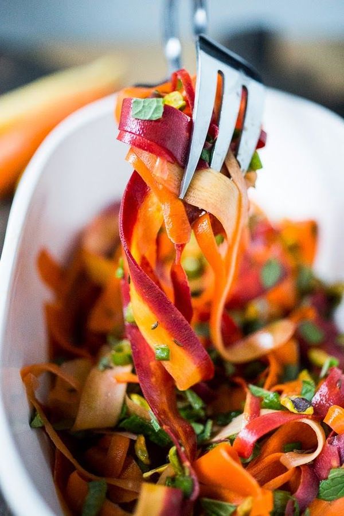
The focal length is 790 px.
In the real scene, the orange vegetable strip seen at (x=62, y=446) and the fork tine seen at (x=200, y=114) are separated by 12.1 cm, point to point.
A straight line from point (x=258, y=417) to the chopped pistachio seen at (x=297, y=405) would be 1.4 cm long.
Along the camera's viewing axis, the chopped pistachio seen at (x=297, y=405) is 26.4 cm out.
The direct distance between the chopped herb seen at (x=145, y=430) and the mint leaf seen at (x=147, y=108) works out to 10.9 cm.
